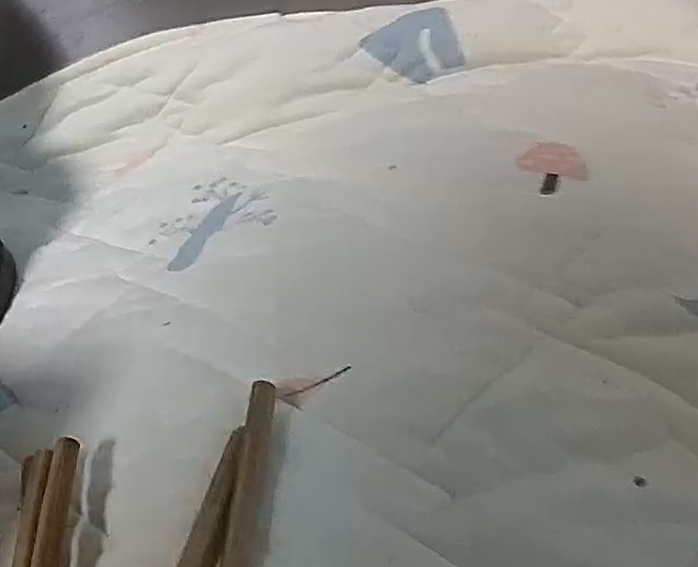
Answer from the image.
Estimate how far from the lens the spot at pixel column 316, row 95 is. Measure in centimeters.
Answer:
31.4 centimeters from the camera.
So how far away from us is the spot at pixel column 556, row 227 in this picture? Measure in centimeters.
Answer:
It's roughly 22.8 centimeters from the lens.
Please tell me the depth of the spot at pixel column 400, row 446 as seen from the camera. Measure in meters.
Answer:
Its depth is about 0.172 meters.
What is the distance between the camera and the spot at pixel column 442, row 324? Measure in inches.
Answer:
Estimated at 8.0 inches.
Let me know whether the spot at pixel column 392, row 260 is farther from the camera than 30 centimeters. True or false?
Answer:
False
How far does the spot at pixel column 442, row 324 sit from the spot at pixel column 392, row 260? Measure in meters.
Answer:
About 0.035 meters, straight-line.
